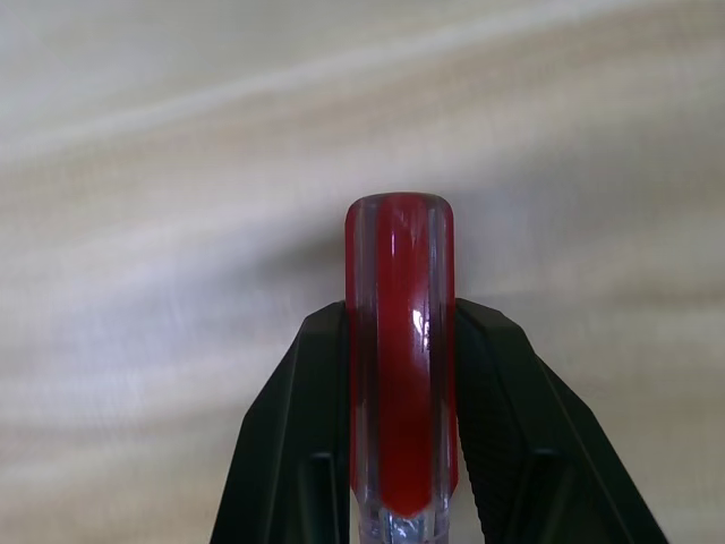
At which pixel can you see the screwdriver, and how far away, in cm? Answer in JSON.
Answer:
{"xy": [400, 373], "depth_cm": 8.7}

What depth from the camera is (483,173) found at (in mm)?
106

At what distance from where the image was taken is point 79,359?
4.48 inches

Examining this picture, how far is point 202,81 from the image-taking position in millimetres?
110

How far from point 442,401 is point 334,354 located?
1.08 inches

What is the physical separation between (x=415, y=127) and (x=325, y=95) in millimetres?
23

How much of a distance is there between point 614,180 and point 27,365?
0.153 meters

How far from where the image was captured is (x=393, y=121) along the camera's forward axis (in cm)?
10.7

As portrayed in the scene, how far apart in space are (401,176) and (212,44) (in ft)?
0.189

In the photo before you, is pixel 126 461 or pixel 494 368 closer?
pixel 494 368

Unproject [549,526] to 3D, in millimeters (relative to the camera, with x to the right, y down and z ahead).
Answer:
(25, 34, 60)

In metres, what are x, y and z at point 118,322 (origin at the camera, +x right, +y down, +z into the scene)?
(-0.062, 0.012, 0.113)

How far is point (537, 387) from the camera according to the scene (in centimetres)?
6.7

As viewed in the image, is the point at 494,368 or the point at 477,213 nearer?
the point at 494,368

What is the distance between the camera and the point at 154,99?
0.111 metres

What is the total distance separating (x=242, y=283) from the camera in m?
0.110

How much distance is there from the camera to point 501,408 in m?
0.066
